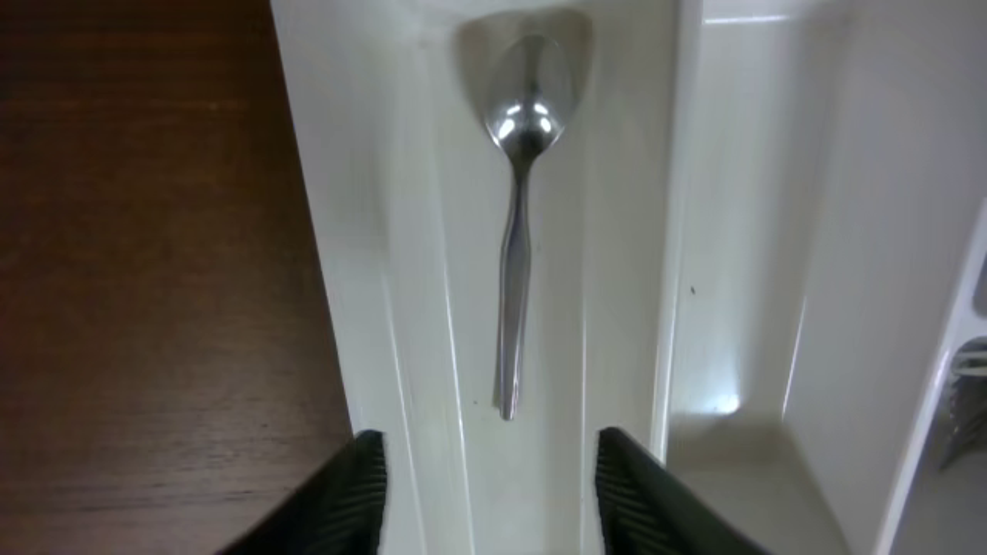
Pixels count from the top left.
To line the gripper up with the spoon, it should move 1.1 cm right and 5.6 cm up.
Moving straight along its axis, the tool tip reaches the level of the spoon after 8.4 cm.
